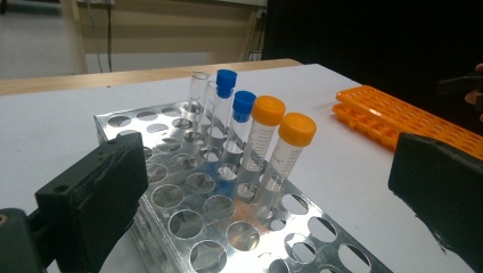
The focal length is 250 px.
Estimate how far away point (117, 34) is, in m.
1.410
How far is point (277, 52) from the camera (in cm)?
160.8
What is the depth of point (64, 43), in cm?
229.2
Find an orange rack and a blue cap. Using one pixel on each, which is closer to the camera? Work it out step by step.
Orange rack: pixel (373, 112), depth ~ 40.5 cm
Blue cap: pixel (244, 101), depth ~ 17.0 cm
Comparison: 17.0 < 40.5
Answer: blue cap
